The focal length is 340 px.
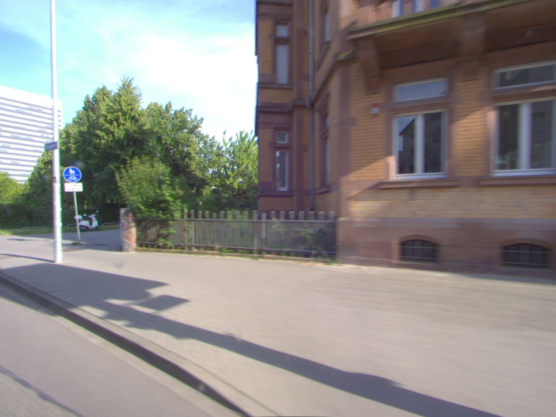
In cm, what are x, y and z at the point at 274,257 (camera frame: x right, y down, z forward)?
(-10, 123, 884)

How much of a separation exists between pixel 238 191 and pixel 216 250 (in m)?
36.2

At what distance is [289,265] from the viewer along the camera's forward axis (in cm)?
798

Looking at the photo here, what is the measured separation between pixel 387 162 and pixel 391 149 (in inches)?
11.7

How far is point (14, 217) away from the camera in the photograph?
86.9 ft

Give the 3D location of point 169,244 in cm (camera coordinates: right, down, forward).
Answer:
(-329, 105, 1048)

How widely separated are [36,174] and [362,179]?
82.6 metres

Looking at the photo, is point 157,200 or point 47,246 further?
point 47,246

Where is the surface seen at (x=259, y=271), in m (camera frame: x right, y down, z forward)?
(-0.38, 1.29, 7.22)

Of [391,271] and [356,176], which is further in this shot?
[356,176]

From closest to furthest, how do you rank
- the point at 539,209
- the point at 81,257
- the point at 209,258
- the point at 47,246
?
the point at 539,209 < the point at 209,258 < the point at 81,257 < the point at 47,246

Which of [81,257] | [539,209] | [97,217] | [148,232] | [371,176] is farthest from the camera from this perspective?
[97,217]

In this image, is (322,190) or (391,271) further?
(322,190)

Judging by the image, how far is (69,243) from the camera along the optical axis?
45.8ft

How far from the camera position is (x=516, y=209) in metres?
6.51

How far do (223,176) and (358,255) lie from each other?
3769cm

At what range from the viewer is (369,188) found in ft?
25.6

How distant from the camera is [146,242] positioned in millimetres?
11699

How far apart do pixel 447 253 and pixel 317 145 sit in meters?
5.41

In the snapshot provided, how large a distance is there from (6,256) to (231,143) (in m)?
32.5

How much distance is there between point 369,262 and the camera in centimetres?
768

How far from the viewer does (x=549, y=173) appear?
6.46m

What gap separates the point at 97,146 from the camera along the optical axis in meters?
33.3
